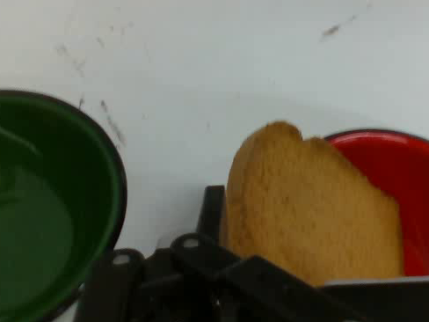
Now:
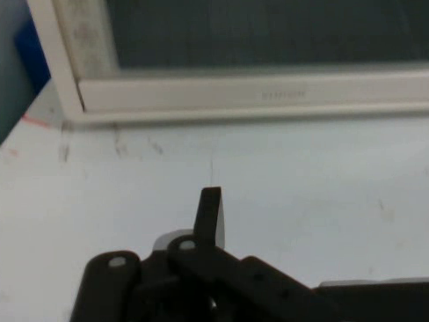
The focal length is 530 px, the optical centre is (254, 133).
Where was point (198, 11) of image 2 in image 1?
out of view
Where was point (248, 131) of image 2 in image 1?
out of view
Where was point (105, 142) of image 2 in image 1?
out of view
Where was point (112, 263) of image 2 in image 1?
on the gripper
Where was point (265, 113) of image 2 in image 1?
out of view
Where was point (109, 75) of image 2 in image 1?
out of view
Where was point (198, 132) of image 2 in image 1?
out of view
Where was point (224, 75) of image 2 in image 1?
out of view
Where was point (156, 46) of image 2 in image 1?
out of view
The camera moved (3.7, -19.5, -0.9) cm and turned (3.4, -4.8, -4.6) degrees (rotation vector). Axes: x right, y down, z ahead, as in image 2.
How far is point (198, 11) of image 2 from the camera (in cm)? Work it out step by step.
Same point in image 1: out of view, so can't triangulate
Depth by eye ≈ 48.7 cm
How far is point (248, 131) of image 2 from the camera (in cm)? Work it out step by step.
Same point in image 1: out of view, so can't triangulate
Depth by eye ≈ 56.3 cm
